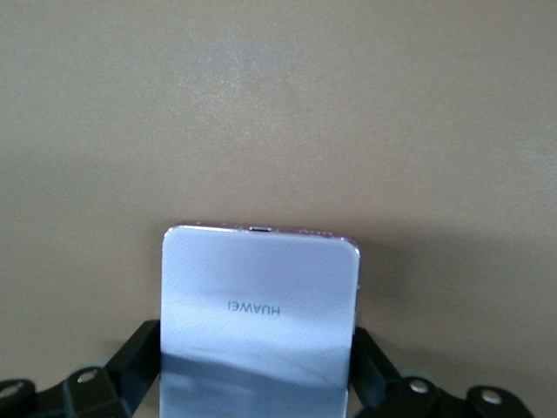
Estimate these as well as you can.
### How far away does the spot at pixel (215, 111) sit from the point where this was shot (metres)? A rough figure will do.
0.14 m

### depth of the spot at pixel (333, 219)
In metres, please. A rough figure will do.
0.14 m

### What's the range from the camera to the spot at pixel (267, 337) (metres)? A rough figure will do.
0.13 m

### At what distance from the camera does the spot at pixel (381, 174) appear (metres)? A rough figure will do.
0.14 m

